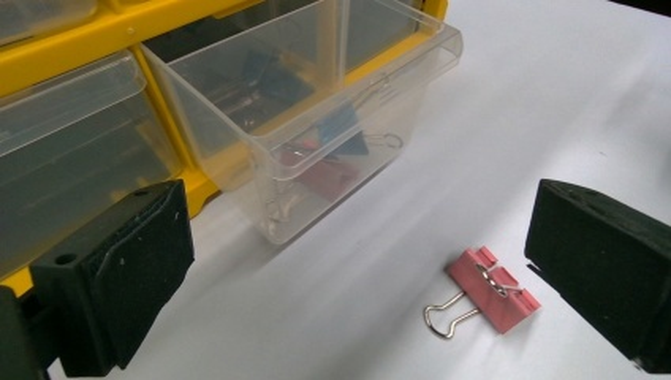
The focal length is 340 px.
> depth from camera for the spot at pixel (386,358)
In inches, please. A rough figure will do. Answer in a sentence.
In camera coordinates, the spot at pixel (386,358) has a depth of 7in.
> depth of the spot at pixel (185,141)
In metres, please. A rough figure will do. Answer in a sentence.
The spot at pixel (185,141) has a depth from the camera of 0.19m.
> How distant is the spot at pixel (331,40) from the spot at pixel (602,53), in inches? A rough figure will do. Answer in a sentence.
The spot at pixel (602,53) and the spot at pixel (331,40) are 12in apart.
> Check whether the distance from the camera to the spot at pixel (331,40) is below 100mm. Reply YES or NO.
NO
